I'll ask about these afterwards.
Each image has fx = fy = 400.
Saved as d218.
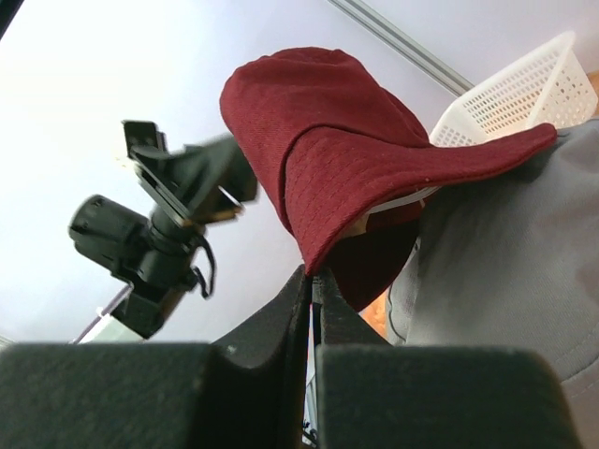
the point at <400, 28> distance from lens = 84.4 cm
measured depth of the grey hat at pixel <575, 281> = 12.9 cm
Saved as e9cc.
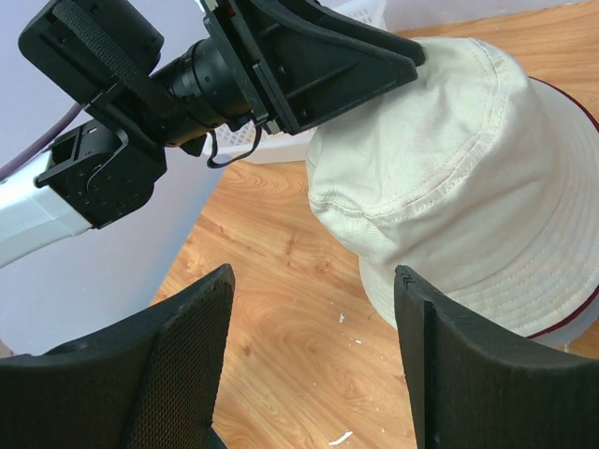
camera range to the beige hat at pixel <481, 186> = 20.1 cm
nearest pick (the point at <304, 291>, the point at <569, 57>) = the point at <569, 57>
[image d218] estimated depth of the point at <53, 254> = 90.4 cm
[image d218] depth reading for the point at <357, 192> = 13.9 cm
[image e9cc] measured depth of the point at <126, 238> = 82.9 cm
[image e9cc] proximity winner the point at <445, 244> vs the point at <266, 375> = the point at <445, 244>
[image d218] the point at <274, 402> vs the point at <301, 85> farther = the point at <301, 85>
